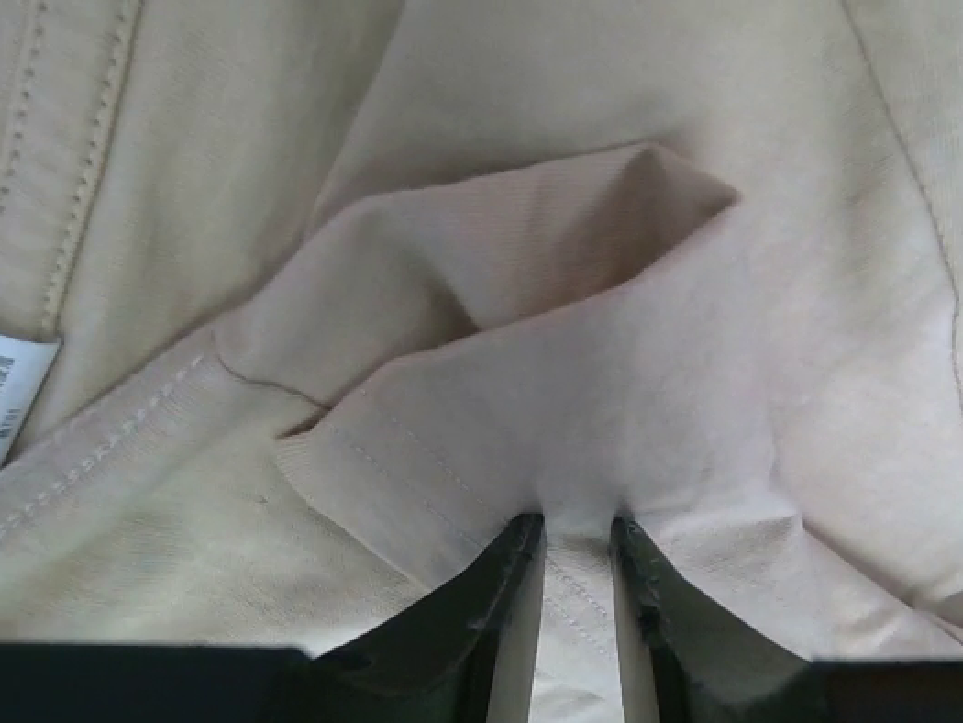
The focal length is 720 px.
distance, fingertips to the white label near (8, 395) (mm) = 98
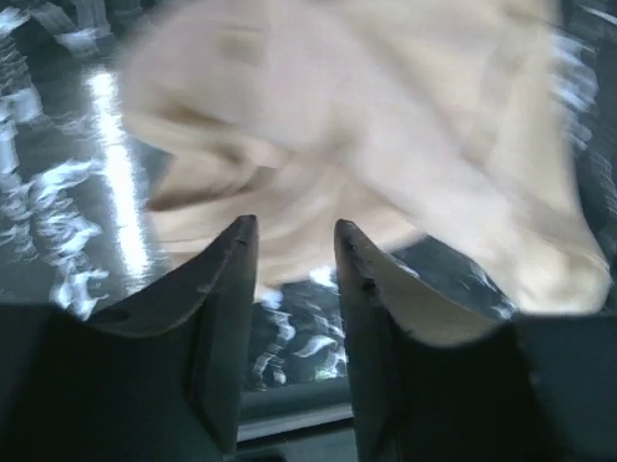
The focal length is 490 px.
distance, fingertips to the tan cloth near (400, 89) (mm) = 94
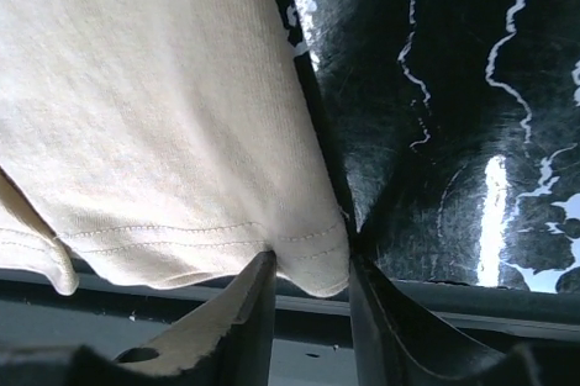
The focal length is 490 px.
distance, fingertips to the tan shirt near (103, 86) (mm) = 77
